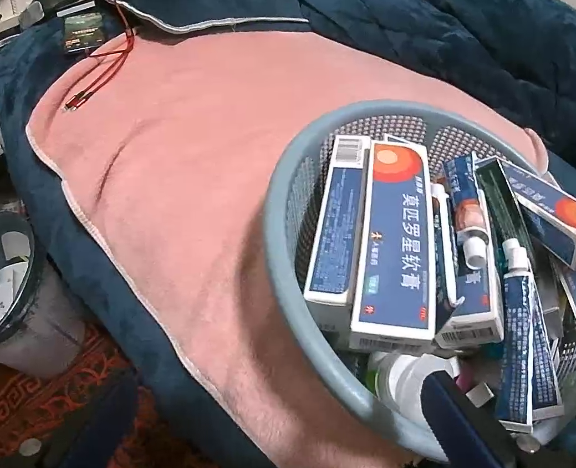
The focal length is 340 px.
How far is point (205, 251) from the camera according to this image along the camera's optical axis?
23.3cm

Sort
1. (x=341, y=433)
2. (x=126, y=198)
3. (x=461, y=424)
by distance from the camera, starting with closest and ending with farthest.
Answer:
(x=461, y=424), (x=341, y=433), (x=126, y=198)

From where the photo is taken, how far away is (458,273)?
14.8 cm

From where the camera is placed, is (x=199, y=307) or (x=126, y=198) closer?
(x=199, y=307)

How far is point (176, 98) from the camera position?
1.012 ft

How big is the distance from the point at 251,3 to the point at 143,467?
0.804 meters

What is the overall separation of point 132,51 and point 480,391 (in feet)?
1.592

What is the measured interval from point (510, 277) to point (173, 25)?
1.466 ft

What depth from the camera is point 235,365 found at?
0.201m

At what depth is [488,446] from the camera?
5.8 centimetres

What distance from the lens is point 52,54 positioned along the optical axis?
1.118ft

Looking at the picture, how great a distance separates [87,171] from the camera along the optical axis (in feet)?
0.854

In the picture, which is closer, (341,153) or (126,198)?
(341,153)

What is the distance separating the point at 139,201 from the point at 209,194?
0.058m

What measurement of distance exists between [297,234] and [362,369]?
83mm

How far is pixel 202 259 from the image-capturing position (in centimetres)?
23.0

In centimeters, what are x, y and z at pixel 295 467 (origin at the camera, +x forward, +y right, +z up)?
(17.4, 0.5, -14.2)

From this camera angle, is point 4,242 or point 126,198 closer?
point 126,198

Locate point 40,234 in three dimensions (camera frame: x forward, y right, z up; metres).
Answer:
(0.346, -0.311, 0.009)

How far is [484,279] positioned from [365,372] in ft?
0.268

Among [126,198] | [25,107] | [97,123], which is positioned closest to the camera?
[126,198]

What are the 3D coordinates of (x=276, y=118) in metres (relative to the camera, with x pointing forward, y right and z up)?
(0.318, -0.011, 0.113)

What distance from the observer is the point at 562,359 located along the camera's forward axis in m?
0.158
